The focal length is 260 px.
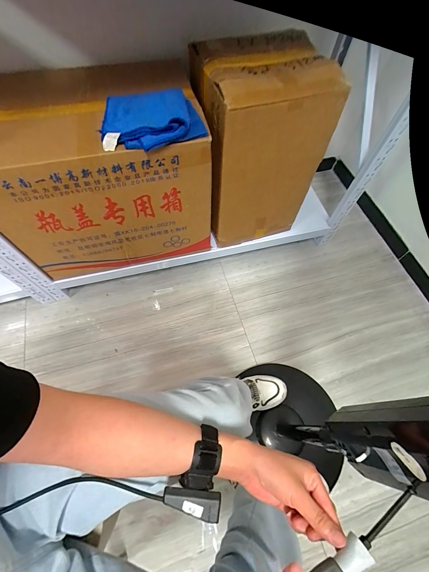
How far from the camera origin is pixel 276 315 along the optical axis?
1058 millimetres

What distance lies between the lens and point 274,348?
0.992 m

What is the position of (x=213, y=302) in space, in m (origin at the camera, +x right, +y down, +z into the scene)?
(-0.004, 0.067, 1.074)

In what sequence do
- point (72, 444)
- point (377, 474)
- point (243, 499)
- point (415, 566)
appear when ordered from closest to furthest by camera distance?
point (72, 444), point (377, 474), point (243, 499), point (415, 566)

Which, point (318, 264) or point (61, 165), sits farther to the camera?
point (318, 264)

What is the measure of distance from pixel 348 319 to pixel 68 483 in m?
1.045

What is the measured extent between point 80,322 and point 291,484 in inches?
37.34

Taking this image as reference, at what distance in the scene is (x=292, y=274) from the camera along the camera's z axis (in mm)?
1143

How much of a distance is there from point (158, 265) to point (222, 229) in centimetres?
28.5

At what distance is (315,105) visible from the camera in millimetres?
596

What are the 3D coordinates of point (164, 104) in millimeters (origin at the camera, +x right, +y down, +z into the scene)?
(-121, -438, 625)

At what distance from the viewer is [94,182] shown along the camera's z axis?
2.042 feet

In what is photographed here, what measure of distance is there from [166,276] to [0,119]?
686mm

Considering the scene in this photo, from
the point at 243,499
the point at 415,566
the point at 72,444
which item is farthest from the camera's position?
the point at 415,566

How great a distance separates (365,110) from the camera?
2.653 feet

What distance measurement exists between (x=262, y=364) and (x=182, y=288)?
1.450 ft

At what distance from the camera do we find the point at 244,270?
114.0cm

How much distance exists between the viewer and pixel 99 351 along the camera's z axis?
974 millimetres

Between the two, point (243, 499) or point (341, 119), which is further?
point (341, 119)

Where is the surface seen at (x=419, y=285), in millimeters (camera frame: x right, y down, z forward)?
(921, -1, 1165)

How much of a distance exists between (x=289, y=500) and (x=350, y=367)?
798mm

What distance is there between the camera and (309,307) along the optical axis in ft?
3.526
